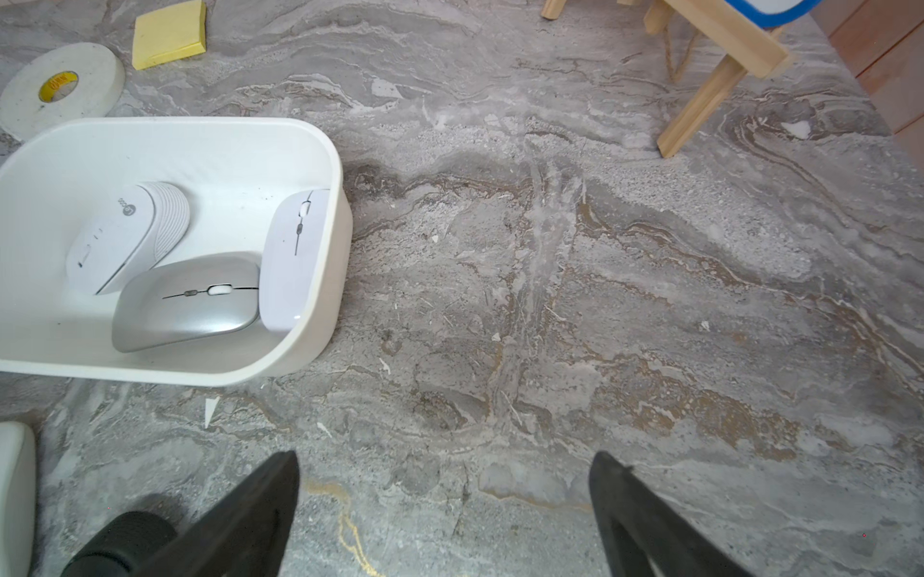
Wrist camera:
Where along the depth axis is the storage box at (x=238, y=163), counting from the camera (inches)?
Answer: Approximately 10.4 inches.
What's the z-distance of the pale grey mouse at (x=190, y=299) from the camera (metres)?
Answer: Depth: 0.235 metres.
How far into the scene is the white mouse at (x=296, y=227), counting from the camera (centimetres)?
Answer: It's 24.1 centimetres away.
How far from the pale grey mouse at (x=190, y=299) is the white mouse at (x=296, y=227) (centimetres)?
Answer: Around 9.0 centimetres, point to point.
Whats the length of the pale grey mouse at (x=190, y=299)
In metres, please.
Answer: Around 0.108 metres, longest side.
